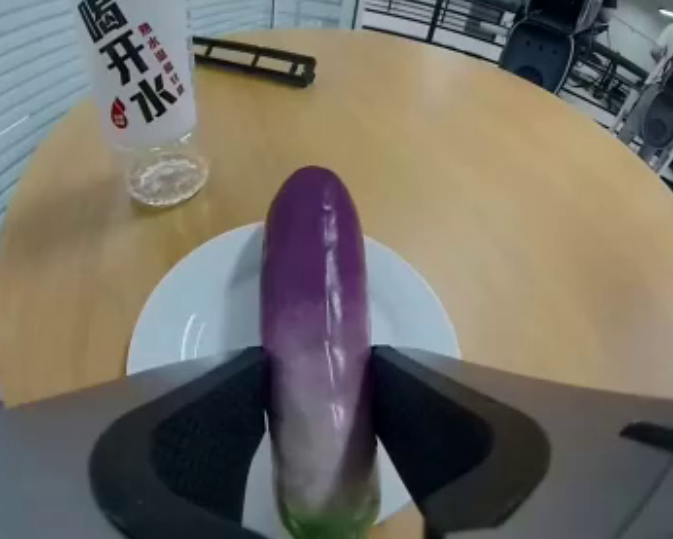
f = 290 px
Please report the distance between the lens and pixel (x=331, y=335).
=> 10.4 centimetres.
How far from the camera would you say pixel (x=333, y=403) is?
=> 9.8 centimetres.
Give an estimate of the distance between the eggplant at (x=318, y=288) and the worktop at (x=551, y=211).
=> 26.8 centimetres.
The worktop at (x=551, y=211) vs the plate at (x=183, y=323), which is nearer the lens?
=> The plate.
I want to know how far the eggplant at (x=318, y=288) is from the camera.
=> 10.8 centimetres.
